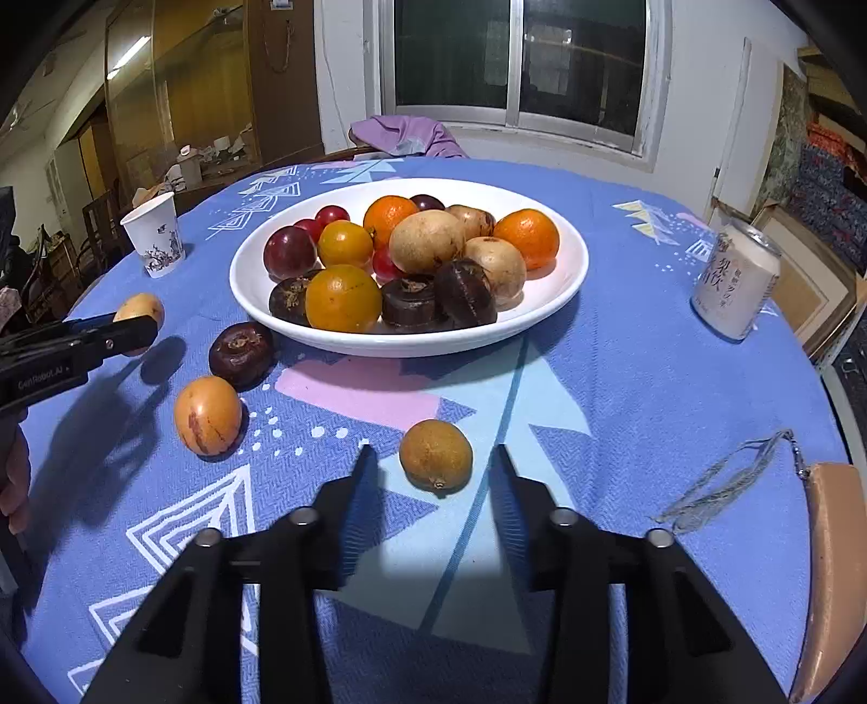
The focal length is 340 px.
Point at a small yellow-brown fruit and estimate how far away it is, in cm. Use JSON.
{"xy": [434, 450], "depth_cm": 12.0}
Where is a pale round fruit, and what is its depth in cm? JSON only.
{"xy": [501, 260], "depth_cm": 17.7}
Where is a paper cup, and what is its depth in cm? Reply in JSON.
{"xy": [163, 240], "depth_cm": 25.0}
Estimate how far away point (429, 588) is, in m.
0.103
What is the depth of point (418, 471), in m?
0.120
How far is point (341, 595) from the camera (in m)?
0.101
